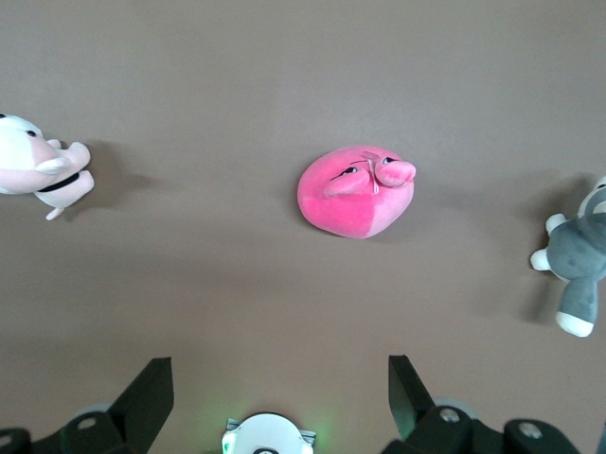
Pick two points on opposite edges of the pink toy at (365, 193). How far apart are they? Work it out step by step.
Physical span: about 17.5 cm
Opposite edges: (304, 173), (406, 207)
Span in the image = sqrt((406 - 304)^2 + (207 - 173)^2) = 108 px
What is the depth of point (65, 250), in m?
0.703
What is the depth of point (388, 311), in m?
0.716
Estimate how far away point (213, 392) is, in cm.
74.8
